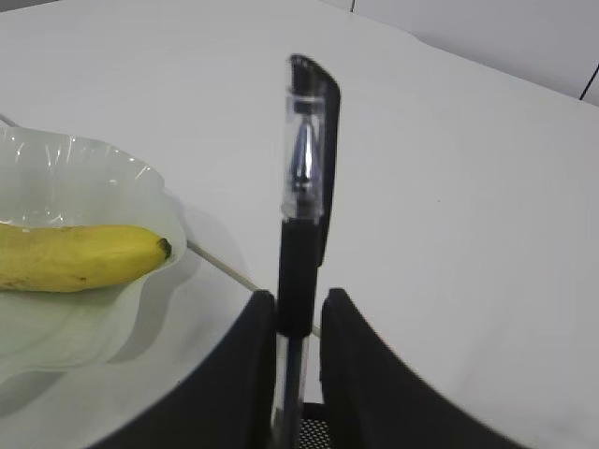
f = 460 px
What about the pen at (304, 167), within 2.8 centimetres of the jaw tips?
No.
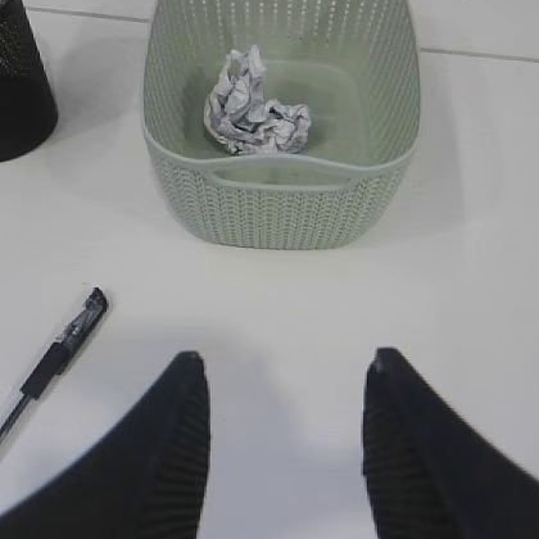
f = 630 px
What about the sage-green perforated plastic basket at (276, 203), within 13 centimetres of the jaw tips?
No.
